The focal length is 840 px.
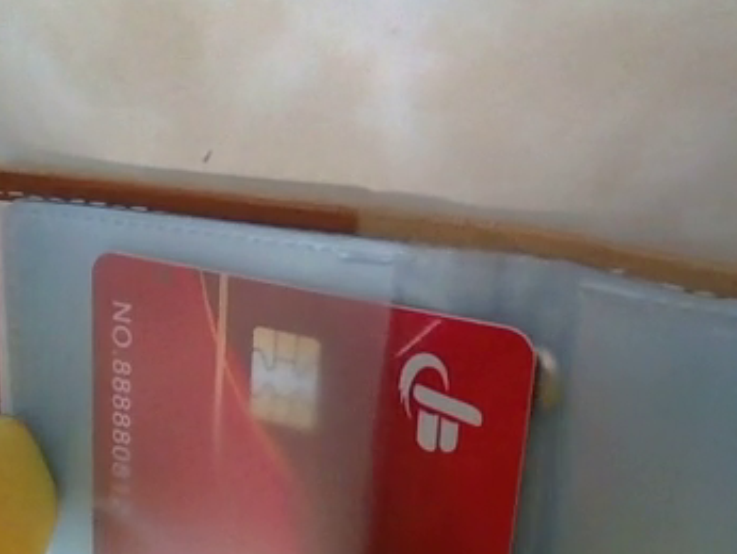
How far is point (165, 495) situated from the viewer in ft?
0.35

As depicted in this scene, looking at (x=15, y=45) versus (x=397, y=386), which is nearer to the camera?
(x=397, y=386)

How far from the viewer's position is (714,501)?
0.08 meters

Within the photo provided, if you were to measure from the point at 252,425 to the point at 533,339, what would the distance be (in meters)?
0.04

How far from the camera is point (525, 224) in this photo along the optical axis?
0.284 feet

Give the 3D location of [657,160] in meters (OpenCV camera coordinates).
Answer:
(0.028, -0.011, 0.080)

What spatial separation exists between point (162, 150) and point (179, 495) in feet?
0.14

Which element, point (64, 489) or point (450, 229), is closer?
point (450, 229)

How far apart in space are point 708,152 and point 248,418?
0.06 meters

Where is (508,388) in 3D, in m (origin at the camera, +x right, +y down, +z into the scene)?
(0.014, 0.011, 0.083)

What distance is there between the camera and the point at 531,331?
83 millimetres

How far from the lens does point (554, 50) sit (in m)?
0.08

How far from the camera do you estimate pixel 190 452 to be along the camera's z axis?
103 mm

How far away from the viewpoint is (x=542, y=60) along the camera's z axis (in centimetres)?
8.3

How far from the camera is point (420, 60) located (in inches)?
3.46

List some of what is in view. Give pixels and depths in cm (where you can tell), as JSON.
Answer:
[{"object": "red card", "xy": [292, 467], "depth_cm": 9.7}, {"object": "clear sleeve", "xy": [47, 361]}]

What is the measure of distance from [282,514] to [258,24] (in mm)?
56
